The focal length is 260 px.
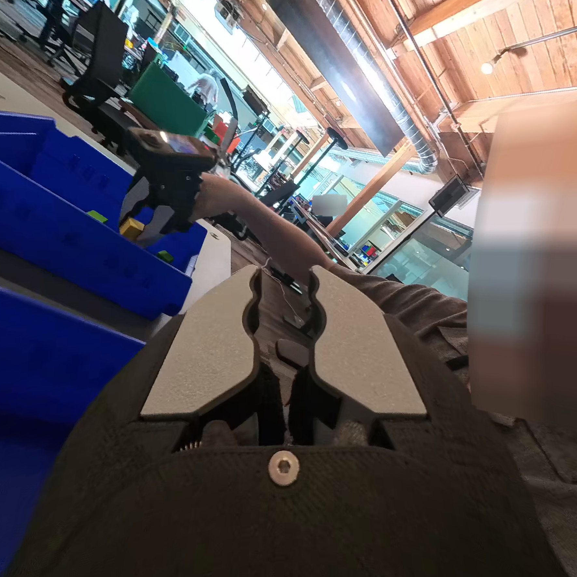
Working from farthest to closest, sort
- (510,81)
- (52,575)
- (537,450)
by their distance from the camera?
(510,81) > (537,450) > (52,575)

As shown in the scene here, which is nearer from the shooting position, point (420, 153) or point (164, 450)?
point (164, 450)

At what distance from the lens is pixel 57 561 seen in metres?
0.039

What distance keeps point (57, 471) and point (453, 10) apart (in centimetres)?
394.9

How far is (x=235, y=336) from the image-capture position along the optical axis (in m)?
0.085

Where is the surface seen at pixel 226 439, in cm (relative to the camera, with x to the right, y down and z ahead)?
(-1.4, 3.3, 5.7)

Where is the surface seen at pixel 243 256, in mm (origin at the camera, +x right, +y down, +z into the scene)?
(-557, -396, 3210)

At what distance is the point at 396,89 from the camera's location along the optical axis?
3.574 m

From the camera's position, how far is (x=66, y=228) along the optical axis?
291mm

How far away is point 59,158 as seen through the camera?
417mm

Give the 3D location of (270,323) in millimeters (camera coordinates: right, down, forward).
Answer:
(-168, 323, 2391)

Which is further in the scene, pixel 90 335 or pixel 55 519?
pixel 90 335

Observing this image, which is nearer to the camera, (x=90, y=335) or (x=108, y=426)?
(x=108, y=426)

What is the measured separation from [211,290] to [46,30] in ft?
18.621

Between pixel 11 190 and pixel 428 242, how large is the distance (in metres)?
4.863

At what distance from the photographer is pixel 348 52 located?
11.515 ft

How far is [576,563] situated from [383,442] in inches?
12.20

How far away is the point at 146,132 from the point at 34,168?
10.62 inches

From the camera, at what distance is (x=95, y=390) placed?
220 millimetres

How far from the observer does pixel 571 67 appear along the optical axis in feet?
7.863

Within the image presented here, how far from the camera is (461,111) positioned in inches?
140.94

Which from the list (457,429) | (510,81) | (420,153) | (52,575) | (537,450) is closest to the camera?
(52,575)

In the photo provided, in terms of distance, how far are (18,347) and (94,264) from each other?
0.157 m
